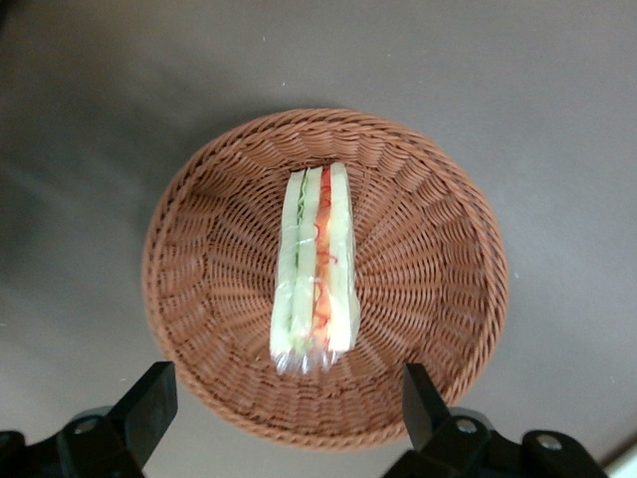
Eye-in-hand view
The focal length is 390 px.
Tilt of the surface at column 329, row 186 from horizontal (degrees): 48°
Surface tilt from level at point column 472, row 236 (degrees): 67°
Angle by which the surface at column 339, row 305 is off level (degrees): 46°
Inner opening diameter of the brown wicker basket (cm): 27.2 cm
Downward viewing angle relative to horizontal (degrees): 75°
